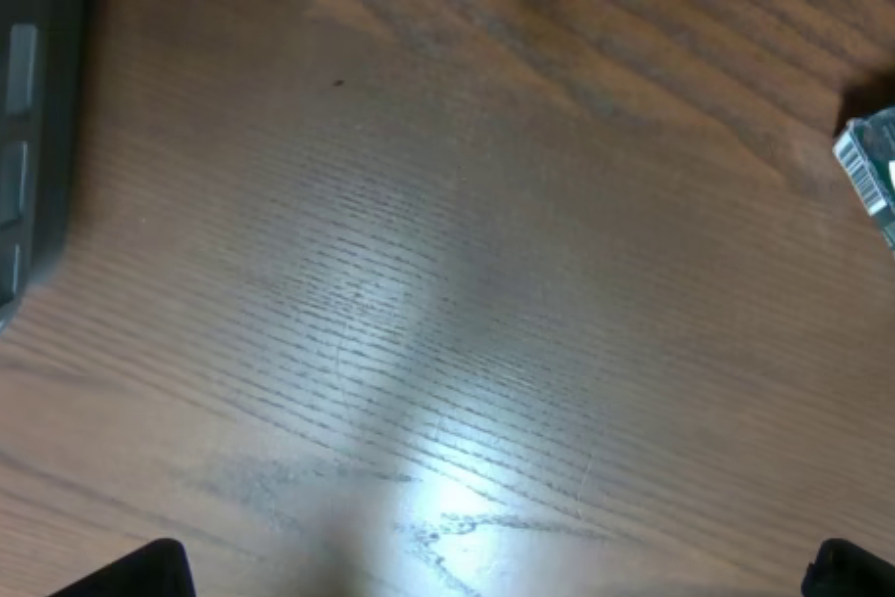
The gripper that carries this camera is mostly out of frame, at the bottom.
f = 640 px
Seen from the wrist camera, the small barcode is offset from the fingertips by 13 centimeters to the right.
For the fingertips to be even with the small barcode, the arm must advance 17 centimeters.
